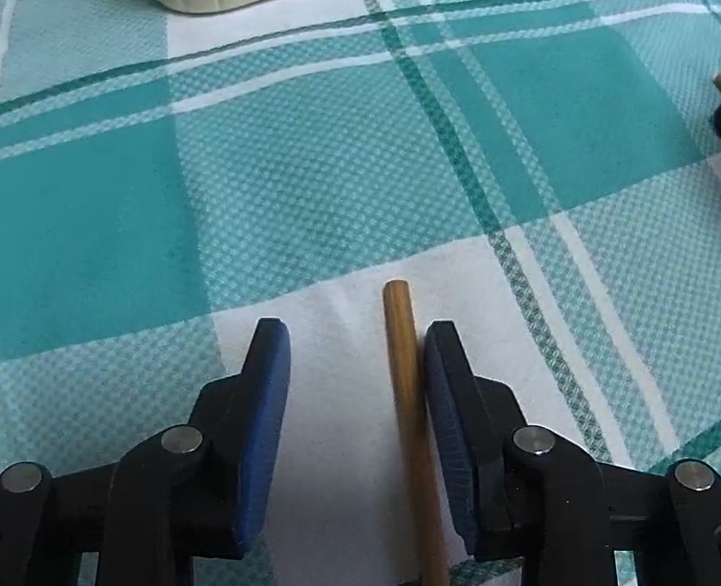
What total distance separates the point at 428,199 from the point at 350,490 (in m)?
0.077

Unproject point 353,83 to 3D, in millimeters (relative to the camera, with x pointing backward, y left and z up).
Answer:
(-159, 2, 65)

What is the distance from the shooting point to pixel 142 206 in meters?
0.140

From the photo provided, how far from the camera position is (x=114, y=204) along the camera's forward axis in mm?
140

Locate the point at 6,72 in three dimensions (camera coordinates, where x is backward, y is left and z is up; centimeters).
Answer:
(-16.1, 13.6, 7.8)

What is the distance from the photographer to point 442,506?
11.1 centimetres

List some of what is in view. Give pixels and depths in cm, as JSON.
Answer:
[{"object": "wooden chopstick", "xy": [418, 463], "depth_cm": 11.5}]

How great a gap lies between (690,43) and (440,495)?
0.665 ft

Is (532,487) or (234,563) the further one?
(234,563)

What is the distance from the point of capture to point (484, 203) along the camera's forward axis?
0.143 metres

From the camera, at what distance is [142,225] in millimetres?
137

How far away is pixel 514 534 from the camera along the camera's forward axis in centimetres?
6.9

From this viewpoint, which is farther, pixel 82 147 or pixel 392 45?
pixel 392 45

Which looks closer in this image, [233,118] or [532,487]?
[532,487]

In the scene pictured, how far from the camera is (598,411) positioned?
0.119 metres

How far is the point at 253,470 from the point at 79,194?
0.104 metres

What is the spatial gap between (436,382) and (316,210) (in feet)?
0.193

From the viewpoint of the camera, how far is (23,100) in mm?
155
